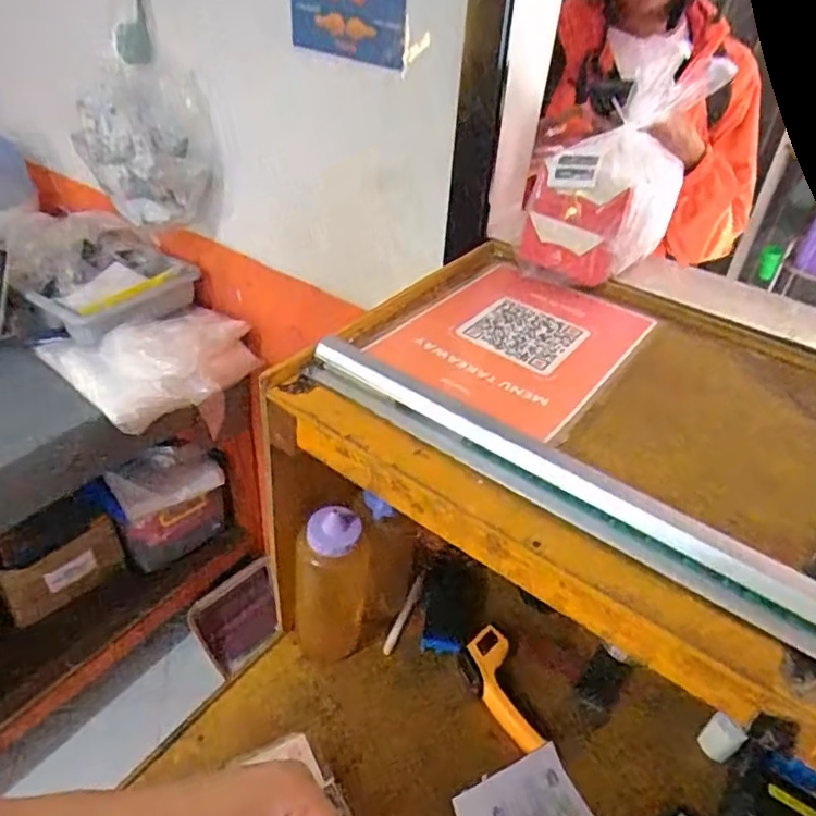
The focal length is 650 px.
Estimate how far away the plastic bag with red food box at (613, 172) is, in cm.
79.9
